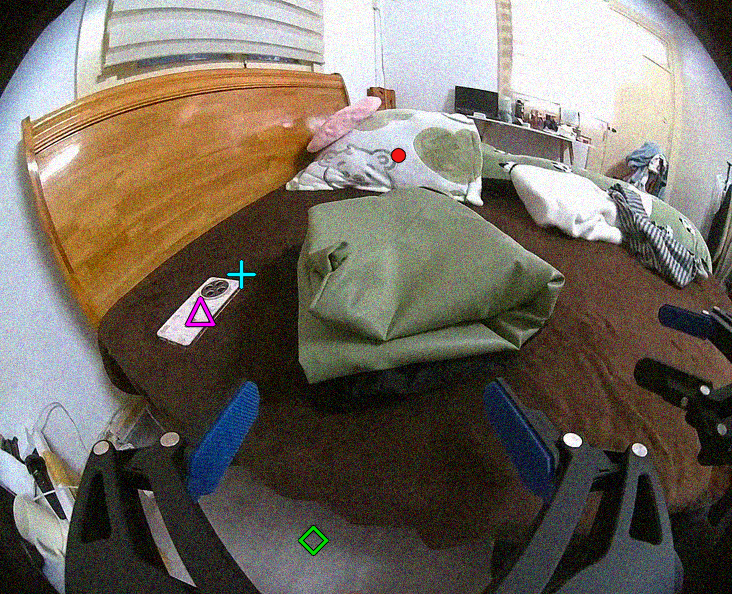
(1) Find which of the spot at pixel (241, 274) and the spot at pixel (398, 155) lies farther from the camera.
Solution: The spot at pixel (398, 155).
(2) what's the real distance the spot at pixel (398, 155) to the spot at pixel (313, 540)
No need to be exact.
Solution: 1106mm.
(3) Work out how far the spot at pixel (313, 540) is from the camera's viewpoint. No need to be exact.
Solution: 469mm.
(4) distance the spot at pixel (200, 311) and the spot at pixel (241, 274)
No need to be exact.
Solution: 119mm.
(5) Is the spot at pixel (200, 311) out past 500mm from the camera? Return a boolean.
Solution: False
